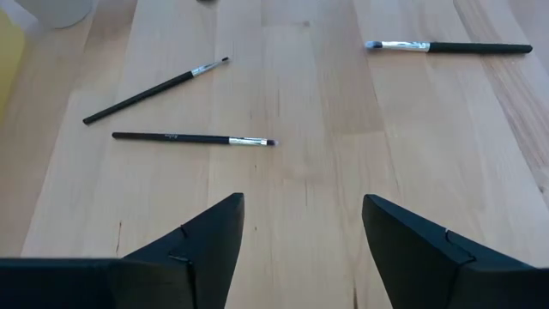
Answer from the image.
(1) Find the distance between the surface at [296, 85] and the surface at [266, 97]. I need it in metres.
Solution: around 0.029 metres
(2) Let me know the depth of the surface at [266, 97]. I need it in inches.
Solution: around 9.5 inches
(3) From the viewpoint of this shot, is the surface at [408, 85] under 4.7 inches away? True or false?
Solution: false
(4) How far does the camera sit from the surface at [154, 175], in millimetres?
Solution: around 221 millimetres
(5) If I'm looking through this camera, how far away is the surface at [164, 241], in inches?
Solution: around 2.6 inches
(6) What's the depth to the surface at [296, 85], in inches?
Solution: around 9.6 inches
